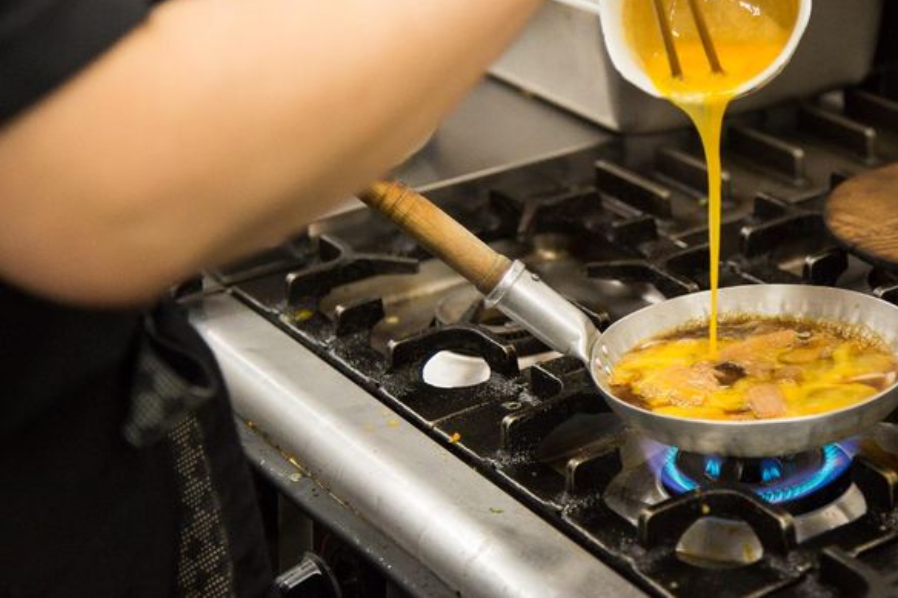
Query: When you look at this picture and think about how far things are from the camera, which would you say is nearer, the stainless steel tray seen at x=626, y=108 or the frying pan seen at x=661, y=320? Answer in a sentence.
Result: The frying pan is nearer the lens.
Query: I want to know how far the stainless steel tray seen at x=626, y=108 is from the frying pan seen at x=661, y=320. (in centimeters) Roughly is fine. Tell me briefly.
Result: Roughly 41 cm in a straight line.
